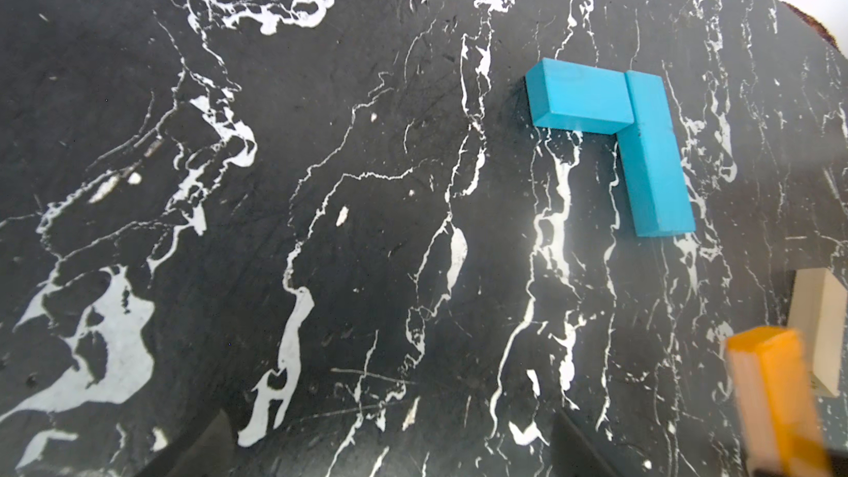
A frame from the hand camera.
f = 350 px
the orange block @ (x=775, y=400) left/right of gripper	right
the orange block @ (x=775, y=400) forward distance from tips along the gripper's pointing direction	0.034 meters
